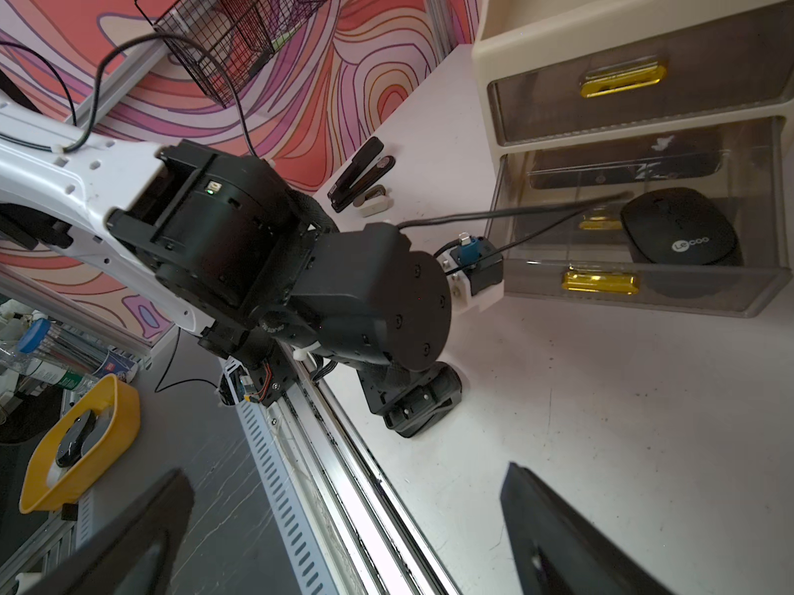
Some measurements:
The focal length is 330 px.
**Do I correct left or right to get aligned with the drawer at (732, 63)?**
right

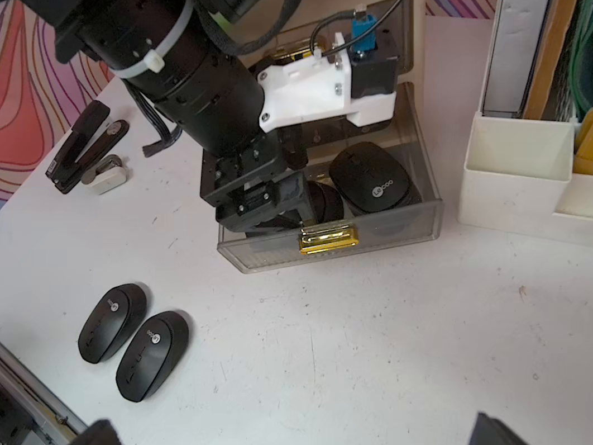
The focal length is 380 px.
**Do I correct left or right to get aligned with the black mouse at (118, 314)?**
left

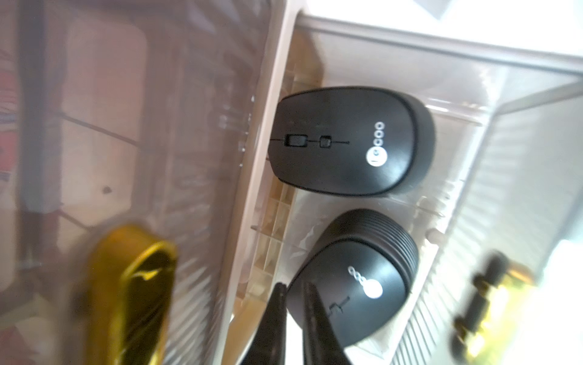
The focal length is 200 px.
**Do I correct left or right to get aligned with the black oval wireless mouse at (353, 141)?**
right

